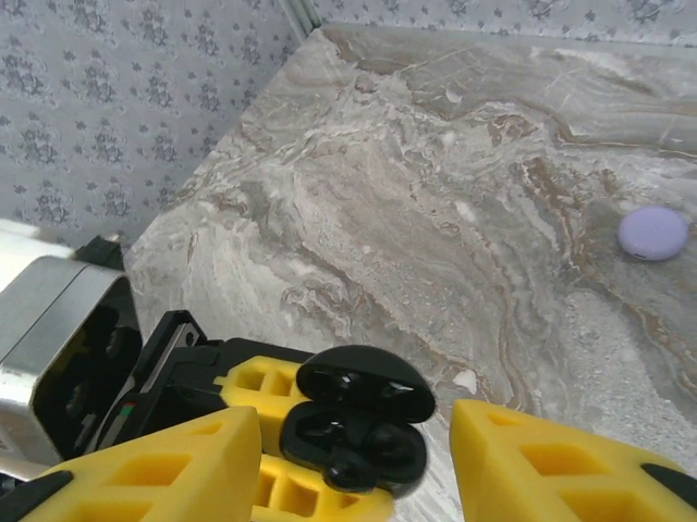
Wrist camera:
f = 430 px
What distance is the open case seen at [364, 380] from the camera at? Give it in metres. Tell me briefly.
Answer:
Maybe 0.139 m.
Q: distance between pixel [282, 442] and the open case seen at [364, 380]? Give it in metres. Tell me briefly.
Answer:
About 0.032 m, straight-line.
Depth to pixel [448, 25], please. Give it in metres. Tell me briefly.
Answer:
Looks like 0.620 m.
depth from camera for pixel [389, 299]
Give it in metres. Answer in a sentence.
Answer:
Pixel [389, 299] sits about 0.436 m away.
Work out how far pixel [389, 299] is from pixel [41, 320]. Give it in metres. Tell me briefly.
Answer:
About 0.355 m, straight-line.
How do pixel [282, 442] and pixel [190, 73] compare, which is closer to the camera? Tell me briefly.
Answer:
Closer: pixel [282, 442]
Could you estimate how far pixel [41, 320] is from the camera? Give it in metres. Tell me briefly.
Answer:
0.101 m, roughly.
